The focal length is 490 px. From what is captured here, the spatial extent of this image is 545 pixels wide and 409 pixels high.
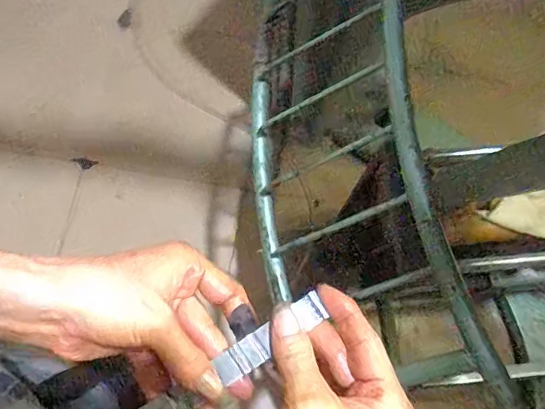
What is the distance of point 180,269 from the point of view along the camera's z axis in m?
0.312

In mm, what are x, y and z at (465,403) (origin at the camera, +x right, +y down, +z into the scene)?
(507, 522, 1293)

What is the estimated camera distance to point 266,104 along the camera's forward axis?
0.651m

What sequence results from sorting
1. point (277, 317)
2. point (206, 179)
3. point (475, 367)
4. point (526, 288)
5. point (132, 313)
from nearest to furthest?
point (132, 313) < point (277, 317) < point (475, 367) < point (526, 288) < point (206, 179)

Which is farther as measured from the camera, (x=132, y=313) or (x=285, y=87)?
(x=285, y=87)

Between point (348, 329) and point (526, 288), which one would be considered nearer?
point (348, 329)

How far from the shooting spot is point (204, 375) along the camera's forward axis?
0.985 ft

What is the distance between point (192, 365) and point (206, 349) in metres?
0.020

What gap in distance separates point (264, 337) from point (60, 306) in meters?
0.123

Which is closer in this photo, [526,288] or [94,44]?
[526,288]

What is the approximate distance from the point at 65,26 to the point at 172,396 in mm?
1704

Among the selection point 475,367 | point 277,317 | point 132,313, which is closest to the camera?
point 132,313

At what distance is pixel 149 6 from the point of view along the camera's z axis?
170.4cm

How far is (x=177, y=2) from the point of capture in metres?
1.705

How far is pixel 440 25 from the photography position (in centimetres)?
58.8

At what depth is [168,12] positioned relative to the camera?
1.702 m

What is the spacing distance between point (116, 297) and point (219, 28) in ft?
5.046

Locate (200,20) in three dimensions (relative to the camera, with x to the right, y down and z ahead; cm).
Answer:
(-24.5, -62.8, 167.7)

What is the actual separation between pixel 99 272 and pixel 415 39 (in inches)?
19.20

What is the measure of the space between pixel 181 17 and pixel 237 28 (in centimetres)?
20.4

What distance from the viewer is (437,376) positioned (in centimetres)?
94.5

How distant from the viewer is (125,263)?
11.34 inches

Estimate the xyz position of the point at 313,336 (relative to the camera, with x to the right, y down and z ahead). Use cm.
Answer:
(2.6, 8.4, 31.2)
